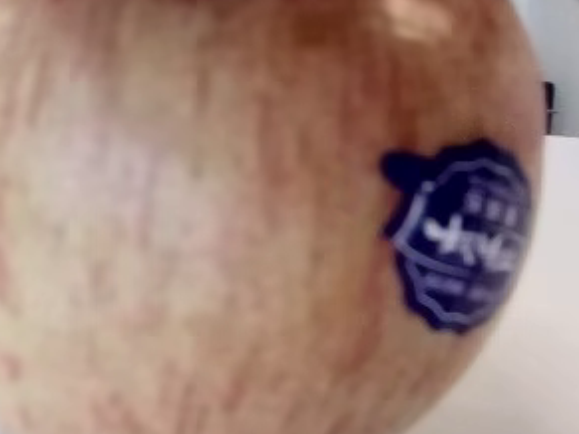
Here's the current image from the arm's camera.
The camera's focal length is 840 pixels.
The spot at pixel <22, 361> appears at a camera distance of 8.9 centimeters.
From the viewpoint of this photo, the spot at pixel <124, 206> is 8.2 centimeters away.
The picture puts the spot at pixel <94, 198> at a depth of 8.2 centimeters.
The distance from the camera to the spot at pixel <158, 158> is 8.1 centimeters.
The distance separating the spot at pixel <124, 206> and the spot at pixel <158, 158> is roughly 0.6 centimeters.
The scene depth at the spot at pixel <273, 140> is 8.2 centimeters.
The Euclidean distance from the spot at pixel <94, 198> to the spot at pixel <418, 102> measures 3.5 centimeters.
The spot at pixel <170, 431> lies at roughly 9.0 centimeters from the camera.
